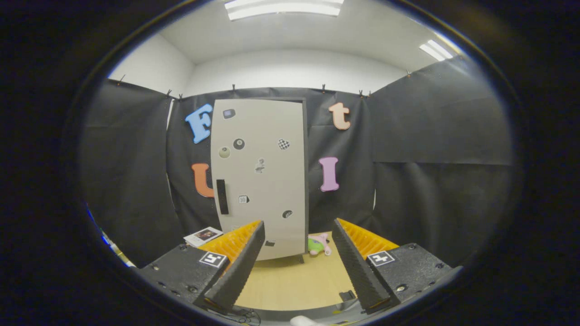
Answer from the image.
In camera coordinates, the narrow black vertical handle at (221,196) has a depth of 46.3 cm.
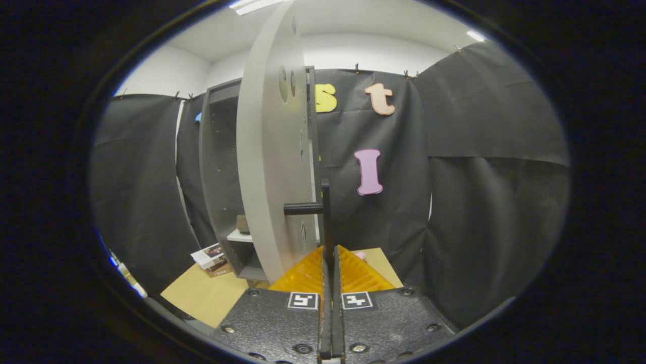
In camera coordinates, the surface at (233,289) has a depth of 27.2 cm.
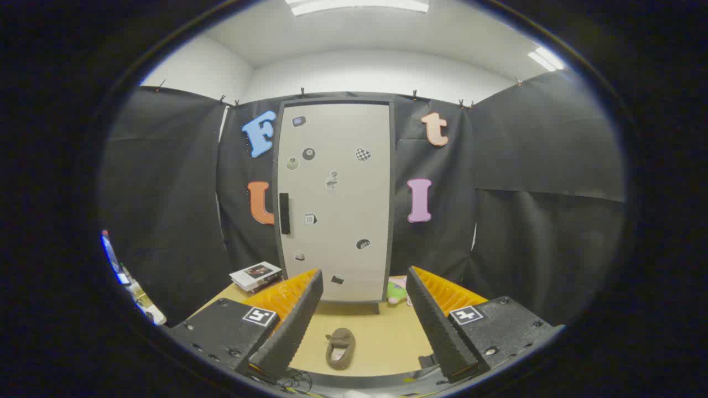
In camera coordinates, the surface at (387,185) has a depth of 53.4 cm.
